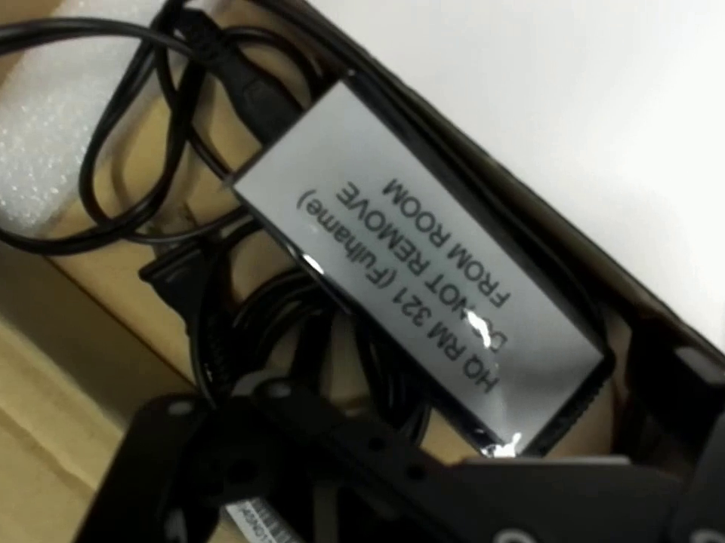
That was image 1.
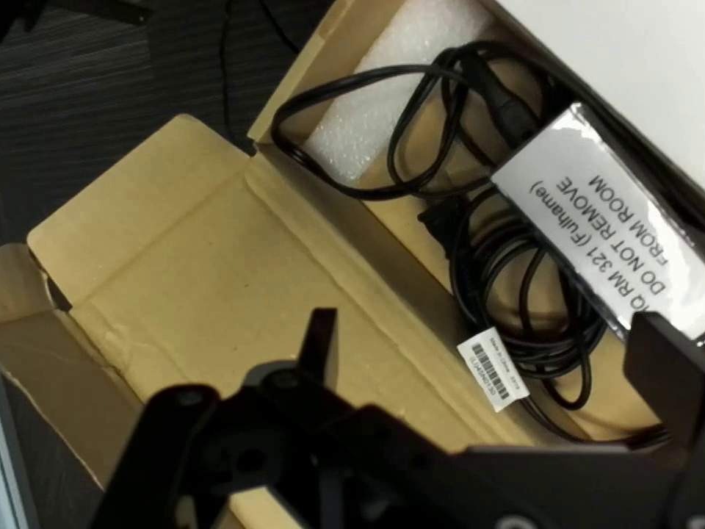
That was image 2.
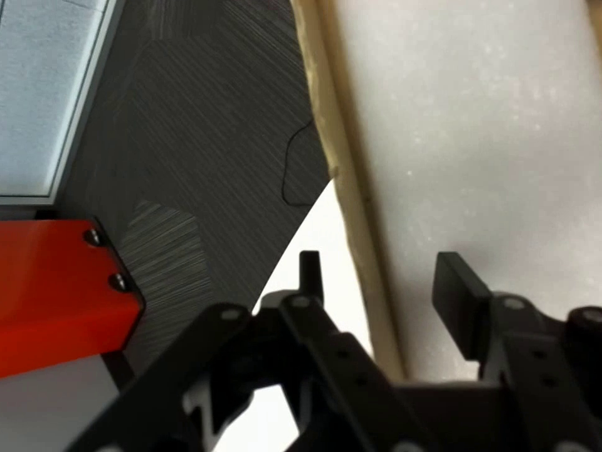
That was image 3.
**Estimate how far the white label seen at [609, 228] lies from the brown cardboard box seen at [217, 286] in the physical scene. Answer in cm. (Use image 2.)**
About 18.2 cm.

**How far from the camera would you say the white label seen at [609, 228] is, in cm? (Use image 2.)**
About 20.8 cm.

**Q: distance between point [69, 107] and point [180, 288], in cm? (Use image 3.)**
About 111.2 cm.

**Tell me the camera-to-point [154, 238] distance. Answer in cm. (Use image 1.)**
About 18.5 cm.

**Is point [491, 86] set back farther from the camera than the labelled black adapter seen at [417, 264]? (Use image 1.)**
Yes.

